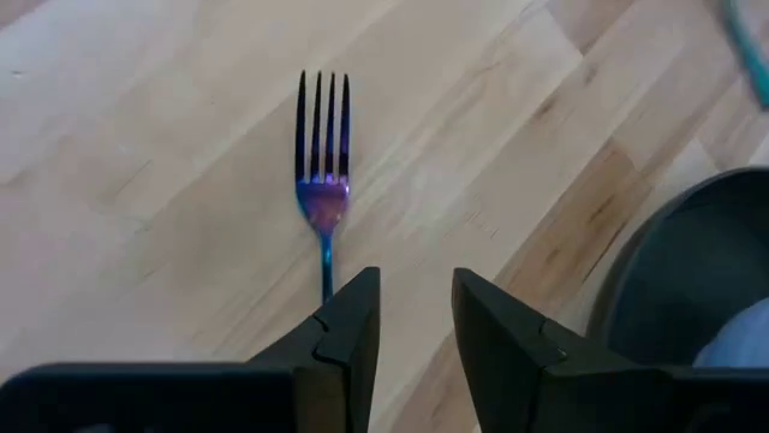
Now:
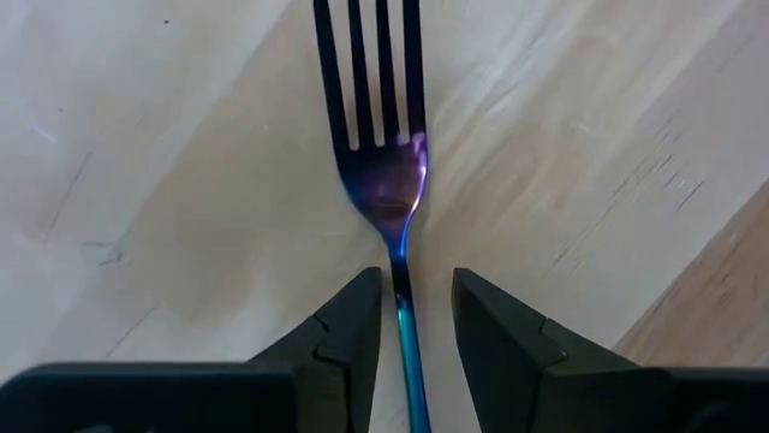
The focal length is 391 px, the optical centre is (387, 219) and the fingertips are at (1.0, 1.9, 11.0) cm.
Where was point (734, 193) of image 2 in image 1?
[514, 239]
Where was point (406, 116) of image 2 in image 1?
[338, 167]
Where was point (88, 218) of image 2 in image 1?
[133, 202]
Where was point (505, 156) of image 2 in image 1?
[390, 199]
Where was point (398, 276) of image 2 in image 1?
[325, 262]
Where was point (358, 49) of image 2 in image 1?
[316, 128]
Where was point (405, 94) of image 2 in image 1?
[338, 154]
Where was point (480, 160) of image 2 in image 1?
[376, 199]
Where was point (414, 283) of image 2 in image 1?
[333, 268]
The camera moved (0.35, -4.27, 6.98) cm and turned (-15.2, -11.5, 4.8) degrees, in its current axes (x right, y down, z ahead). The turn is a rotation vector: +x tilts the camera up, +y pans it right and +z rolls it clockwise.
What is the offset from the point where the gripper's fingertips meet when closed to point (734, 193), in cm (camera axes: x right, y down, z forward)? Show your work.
In image 1: (514, 239)
Lens distortion: small
With the camera's turn undone = (514, 239) rotated by (15.2, 11.5, -4.8) degrees = (610, 115)
Parallax in x = 610 - 734 = -124 px
Pixels from centre = 610 - 387 = 223 px
Depth = (focal length * move right - pixels from centre * move ahead) / parallax = (391 * 0.35 - 223 * 6.98) / (-124) = (136.85 - 1556.54) / (-124) = -1419.69 / (-124) = 11.4 cm
Right of the camera: about 10.3 cm
Down from the camera: about -0.8 cm
Offset = (right, down, depth) - fingertips = (10.3, -0.8, 11.4) - (1.0, 1.9, 11.0) = (9.3, -2.7, 0.4) cm
If I closed now, would that point be between the fingertips? no
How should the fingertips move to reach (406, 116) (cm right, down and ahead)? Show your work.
In image 1: (338, 167)
Lens distortion: small
With the camera's turn undone = (338, 167) rotated by (15.2, 11.5, -4.8) degrees = (407, 57)
Parallax in y = 57 - 116 = -59 px
Pixels from centre = 57 - 219 = -162 px
Depth = (focal length * move down - pixels from centre * move ahead) / parallax = (391 * (-4.27) - (-162) * 6.98) / (-59) = (-1669.57 - (-1130.76)) / (-59) = -538.81 / (-59) = 9.1 cm
Right of the camera = (x - centre x) * depth / focal length = (406 - 387) * 9.1 / 391 = 0.4 cm
Down from the camera = (y - centre y) * depth / focal length = (116 - 219) * 9.1 / 391 = -2.4 cm
Offset = (right, down, depth) - fingertips = (0.4, -2.4, 9.1) - (1.0, 1.9, 11.0) = (-0.6, -4.3, -1.9) cm
If I closed now, would that point be between the fingertips? no
